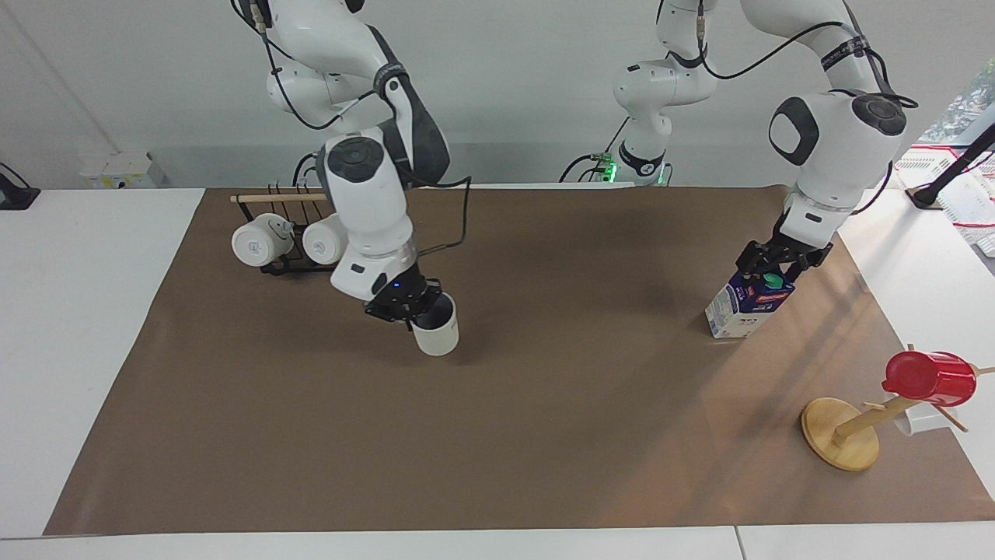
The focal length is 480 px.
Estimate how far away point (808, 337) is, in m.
1.008
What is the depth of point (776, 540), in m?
0.781
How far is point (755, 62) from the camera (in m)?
1.669
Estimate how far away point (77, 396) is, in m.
0.897
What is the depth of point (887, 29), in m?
1.587
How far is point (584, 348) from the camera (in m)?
0.978
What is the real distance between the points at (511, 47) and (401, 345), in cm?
111.8
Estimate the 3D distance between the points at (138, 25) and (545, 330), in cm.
156.9
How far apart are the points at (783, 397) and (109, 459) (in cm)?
123.7
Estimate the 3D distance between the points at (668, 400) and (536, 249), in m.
0.442
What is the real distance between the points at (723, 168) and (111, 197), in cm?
214.0
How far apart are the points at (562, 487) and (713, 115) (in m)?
1.594
